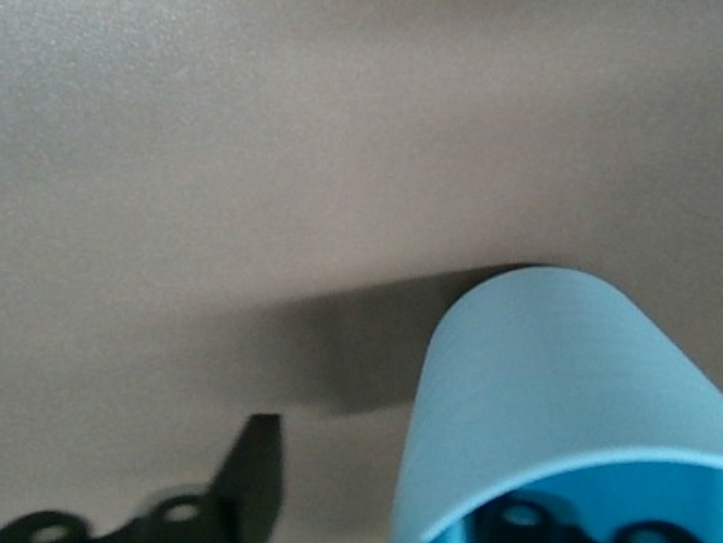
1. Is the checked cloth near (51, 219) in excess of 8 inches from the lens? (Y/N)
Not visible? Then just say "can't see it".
can't see it
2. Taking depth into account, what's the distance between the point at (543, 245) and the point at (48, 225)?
4.7 inches.
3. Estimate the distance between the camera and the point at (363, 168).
6.5 inches.
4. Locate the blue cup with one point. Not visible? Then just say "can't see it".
(595, 370)
